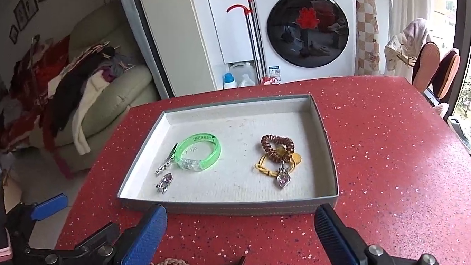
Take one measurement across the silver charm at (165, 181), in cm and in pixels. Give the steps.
True size ≈ 3.5 cm
Endpoints: (157, 192), (172, 174)
Apparent size = √((172 - 157)² + (192 - 174)²) = 23 px
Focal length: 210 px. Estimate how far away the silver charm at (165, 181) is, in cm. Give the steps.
Depth = focal length × true size / apparent size = 210 × 3.5 / 23 = 32.0 cm
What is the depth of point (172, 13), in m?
0.83
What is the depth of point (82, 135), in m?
0.89
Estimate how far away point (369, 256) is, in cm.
6.5
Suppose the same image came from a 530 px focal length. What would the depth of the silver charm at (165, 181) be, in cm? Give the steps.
Depth = focal length × true size / apparent size = 530 × 3.5 / 23 = 80.7 cm
